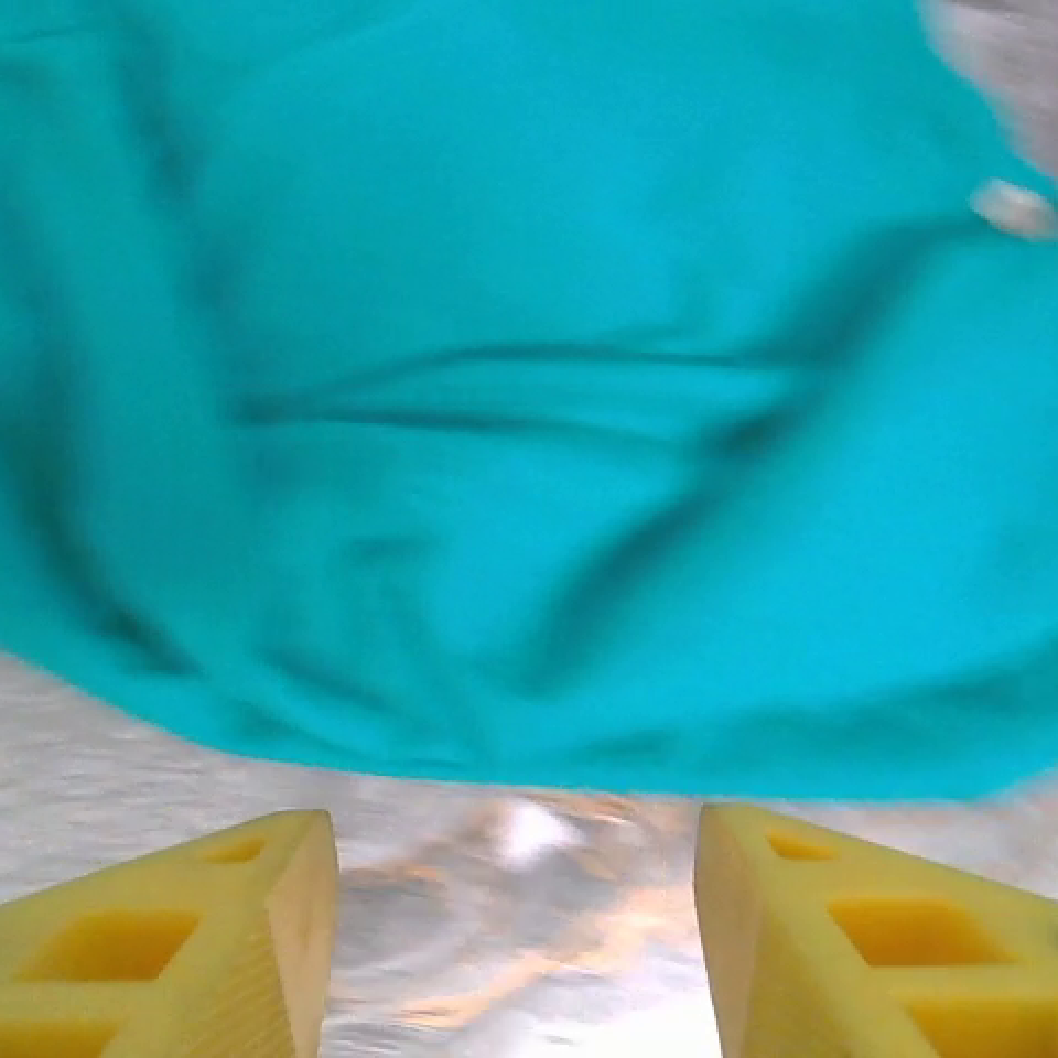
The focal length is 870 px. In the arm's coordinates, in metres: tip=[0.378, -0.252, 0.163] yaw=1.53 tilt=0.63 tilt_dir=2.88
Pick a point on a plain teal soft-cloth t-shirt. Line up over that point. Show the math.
Plain teal soft-cloth t-shirt: at (512, 375)
Where the gripper would land: (428, 750)
Gap right in the picture ≈ 0.022 m
Gap up in the picture ≈ 0.104 m
Picture right, in the arm's axes = (cos(yaw), sin(yaw)) = (cos(1.53), sin(1.53)) = (0.041, 0.999)
Picture up, in the arm's axes = (-sin(yaw), cos(yaw)) = (-0.999, 0.041)
Move = gap right × picture right + gap up × picture up = 0.022 × (0.041, 0.999) + 0.104 × (-0.999, 0.041) = (-0.103, 0.026) m
Goal = tip + move = (0.378, -0.252) + (-0.103, 0.026) = (0.275, -0.226) m
Distance to move = √((-0.103)² + 0.026²) = 0.106 m
Already lined up (within 0.02 m)? 0.106 ≥ 0.02, so no
